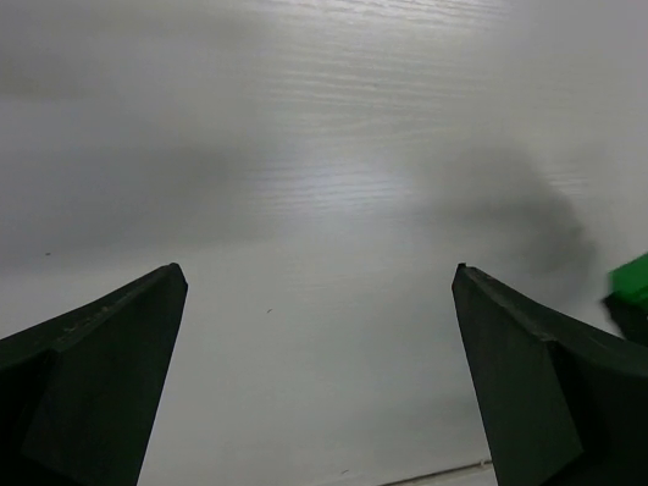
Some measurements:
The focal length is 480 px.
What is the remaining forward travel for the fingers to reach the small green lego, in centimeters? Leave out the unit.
6.3

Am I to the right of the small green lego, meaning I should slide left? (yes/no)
No.

